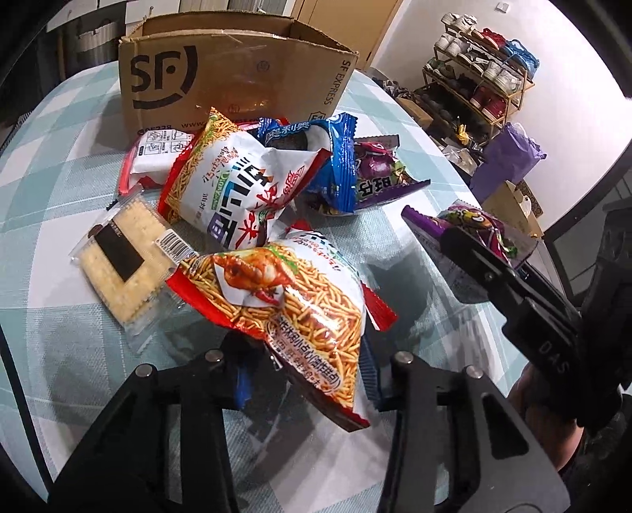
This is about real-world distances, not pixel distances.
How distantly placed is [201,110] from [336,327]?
0.224m

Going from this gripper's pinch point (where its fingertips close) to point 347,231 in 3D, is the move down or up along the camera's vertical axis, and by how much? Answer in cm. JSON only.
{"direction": "up", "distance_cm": 5.0}

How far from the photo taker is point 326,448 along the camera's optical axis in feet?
0.368

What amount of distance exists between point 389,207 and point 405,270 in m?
0.070

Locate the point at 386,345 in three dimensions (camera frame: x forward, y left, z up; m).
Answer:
(0.091, -0.031, -0.039)

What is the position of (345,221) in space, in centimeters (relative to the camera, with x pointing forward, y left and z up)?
(20.3, -3.0, 2.4)

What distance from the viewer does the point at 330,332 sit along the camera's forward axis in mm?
81

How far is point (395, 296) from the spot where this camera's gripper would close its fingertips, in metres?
0.080

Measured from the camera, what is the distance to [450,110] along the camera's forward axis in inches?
59.02

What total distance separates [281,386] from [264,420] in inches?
0.94

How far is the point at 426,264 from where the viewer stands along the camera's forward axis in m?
0.204

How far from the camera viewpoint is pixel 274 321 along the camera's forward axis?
84 mm

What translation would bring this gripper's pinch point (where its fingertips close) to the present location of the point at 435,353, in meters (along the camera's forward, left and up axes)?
(0.027, -0.096, -0.046)

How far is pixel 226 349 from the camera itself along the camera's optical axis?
85 millimetres

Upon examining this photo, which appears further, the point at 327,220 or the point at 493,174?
the point at 493,174

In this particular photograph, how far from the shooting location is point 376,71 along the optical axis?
2466 mm

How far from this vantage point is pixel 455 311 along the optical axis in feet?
0.613

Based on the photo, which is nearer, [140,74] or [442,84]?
[140,74]

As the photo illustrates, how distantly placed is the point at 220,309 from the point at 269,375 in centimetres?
7.0

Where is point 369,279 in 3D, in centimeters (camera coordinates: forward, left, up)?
(17.8, -4.4, -2.3)

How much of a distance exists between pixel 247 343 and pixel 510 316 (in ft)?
0.370

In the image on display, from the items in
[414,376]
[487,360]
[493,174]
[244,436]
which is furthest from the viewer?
[493,174]

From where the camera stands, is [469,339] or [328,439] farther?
[469,339]

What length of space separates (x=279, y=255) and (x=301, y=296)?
0.059ft

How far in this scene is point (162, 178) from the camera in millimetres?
160

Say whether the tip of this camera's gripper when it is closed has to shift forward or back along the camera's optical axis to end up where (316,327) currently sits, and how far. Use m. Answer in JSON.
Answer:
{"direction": "back", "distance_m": 0.049}

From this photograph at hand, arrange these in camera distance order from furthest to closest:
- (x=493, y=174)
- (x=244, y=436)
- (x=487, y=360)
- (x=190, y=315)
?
(x=493, y=174) > (x=487, y=360) > (x=190, y=315) > (x=244, y=436)
